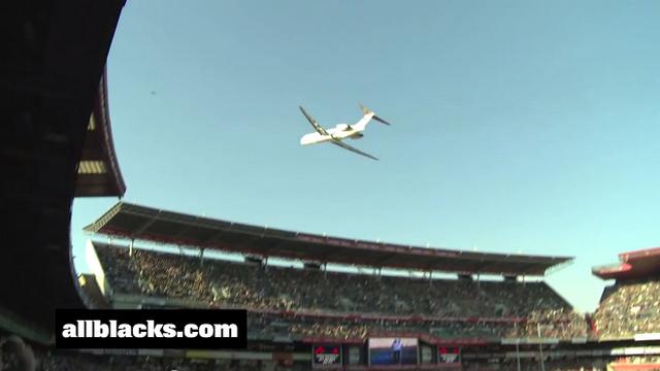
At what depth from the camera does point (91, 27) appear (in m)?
13.6

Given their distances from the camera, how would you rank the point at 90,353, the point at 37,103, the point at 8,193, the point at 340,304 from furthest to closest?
the point at 340,304, the point at 90,353, the point at 8,193, the point at 37,103

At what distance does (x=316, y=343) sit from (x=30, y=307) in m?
37.1

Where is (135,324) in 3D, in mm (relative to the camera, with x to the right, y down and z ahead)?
(-5556, 3965, 16938)

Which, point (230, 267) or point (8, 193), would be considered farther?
point (230, 267)

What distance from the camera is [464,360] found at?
78250 mm

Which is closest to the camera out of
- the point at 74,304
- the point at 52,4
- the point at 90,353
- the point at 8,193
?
the point at 52,4

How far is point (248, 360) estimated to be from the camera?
65.6 metres

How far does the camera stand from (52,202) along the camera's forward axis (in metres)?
22.6

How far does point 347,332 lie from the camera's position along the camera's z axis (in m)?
70.4

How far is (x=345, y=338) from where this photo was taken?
68500mm

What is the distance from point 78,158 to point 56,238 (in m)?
8.24

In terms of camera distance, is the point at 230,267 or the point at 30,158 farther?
the point at 230,267

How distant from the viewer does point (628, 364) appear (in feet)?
254

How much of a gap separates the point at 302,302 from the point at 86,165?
45.8 metres

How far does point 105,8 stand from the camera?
13031 mm

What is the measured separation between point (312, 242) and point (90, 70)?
6160cm

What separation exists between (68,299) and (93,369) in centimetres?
1994

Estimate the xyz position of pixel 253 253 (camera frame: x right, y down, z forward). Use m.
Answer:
(-9.89, 8.70, 76.31)

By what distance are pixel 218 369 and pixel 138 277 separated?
12887mm

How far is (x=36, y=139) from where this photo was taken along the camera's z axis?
18656mm

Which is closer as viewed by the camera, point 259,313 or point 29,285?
point 29,285

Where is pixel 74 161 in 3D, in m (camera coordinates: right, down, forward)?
(-8.42, -0.80, 19.55)
